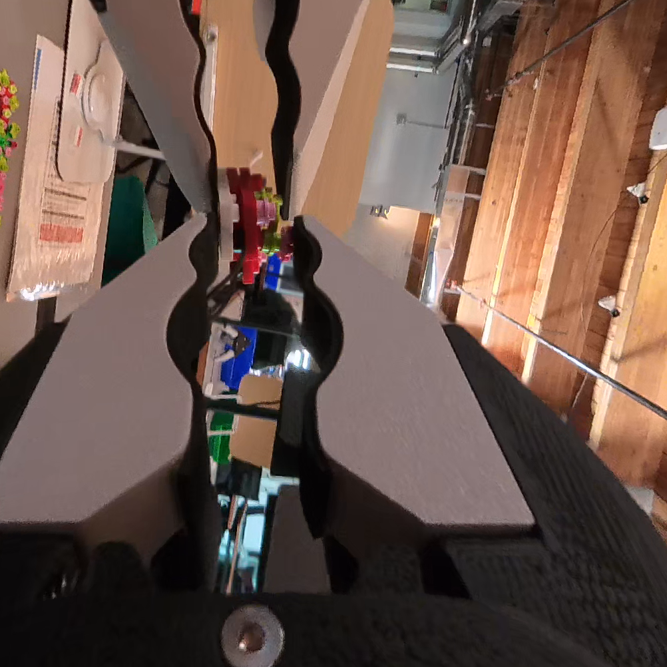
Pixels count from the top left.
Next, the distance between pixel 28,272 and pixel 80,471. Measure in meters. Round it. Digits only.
0.61

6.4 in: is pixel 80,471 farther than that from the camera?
no

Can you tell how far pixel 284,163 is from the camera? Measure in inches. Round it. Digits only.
6

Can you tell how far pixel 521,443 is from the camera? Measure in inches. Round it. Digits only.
3

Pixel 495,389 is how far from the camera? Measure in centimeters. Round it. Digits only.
9

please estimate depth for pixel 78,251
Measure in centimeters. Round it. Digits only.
69

